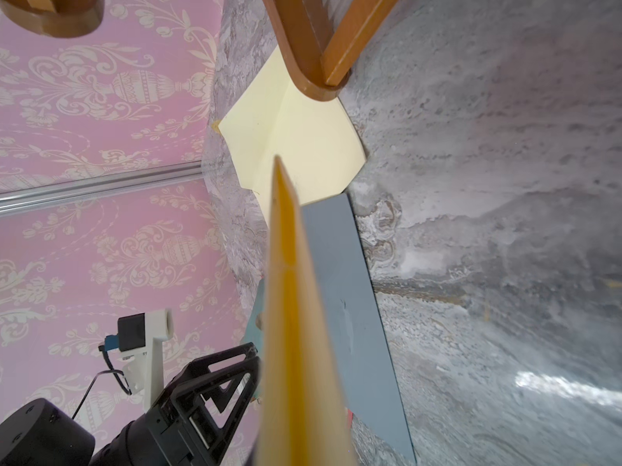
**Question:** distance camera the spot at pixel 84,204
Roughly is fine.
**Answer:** 633 millimetres

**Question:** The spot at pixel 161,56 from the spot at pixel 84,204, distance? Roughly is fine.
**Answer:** 470 millimetres

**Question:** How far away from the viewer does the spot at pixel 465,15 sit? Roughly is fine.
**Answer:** 118 millimetres

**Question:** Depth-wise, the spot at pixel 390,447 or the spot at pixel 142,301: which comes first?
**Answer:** the spot at pixel 390,447

